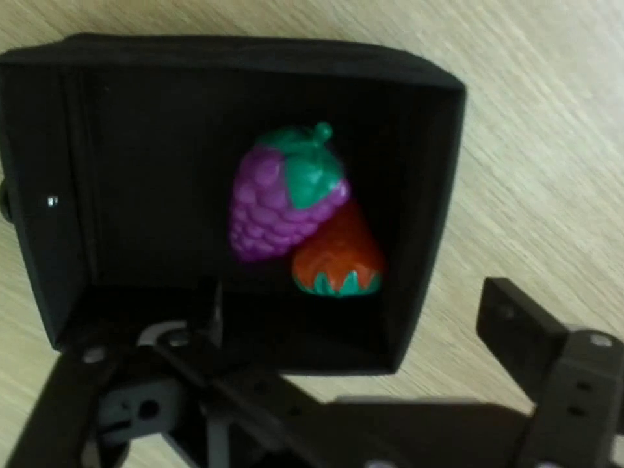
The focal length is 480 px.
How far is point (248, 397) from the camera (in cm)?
8.8
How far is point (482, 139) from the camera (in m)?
0.235
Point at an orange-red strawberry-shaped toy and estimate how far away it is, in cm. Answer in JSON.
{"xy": [338, 259], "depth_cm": 22.5}
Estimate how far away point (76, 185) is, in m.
0.250
